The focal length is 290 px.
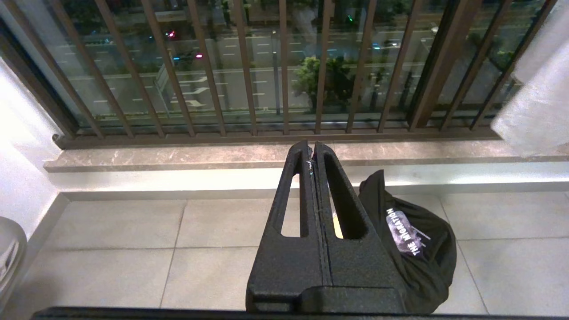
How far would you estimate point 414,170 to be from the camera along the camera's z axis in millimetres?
1239

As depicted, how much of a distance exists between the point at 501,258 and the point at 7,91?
6.332 feet

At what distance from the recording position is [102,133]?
3.781 ft

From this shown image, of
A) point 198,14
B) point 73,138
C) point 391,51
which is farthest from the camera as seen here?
point 73,138

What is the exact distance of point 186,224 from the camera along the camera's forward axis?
127.6 centimetres

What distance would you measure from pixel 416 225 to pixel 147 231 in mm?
1081

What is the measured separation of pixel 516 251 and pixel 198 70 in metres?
1.42

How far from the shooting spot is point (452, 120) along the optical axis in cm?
116.2

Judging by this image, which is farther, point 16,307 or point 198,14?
point 16,307

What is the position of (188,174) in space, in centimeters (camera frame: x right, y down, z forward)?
(-42.1, 5.0, 124.4)

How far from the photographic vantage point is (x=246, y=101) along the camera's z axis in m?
1.08

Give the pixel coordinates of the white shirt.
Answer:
(538,89)

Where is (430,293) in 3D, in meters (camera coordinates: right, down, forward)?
(0.378, 0.343, 0.754)

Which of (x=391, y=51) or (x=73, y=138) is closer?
(x=391, y=51)

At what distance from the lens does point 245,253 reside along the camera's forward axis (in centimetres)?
118.7

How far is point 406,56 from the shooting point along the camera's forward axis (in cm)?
96.0

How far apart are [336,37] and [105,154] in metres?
1.01

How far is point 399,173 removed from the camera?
4.118 feet
